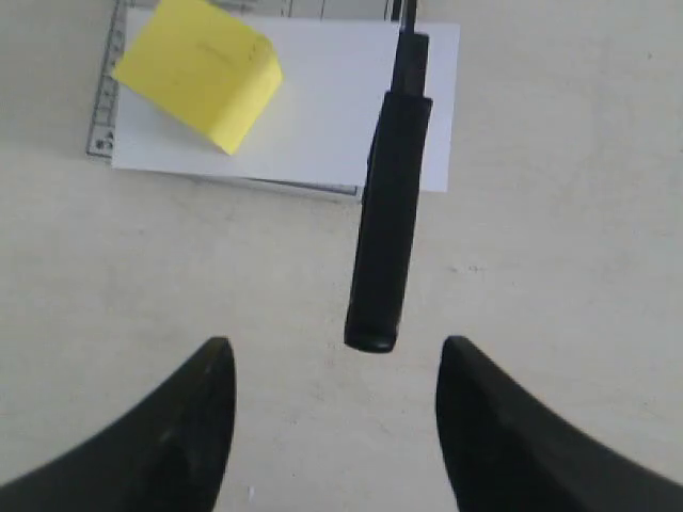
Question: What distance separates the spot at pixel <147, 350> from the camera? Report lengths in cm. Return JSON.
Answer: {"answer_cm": 36.0}

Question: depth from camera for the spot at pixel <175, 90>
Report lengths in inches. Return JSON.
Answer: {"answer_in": 10.6}

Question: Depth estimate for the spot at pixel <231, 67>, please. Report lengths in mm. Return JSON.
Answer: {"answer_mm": 268}

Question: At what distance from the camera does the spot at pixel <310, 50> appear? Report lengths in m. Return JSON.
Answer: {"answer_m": 0.328}

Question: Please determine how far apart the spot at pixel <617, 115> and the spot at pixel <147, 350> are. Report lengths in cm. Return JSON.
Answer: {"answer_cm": 35.6}

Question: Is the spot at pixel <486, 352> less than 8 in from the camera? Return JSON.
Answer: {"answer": false}

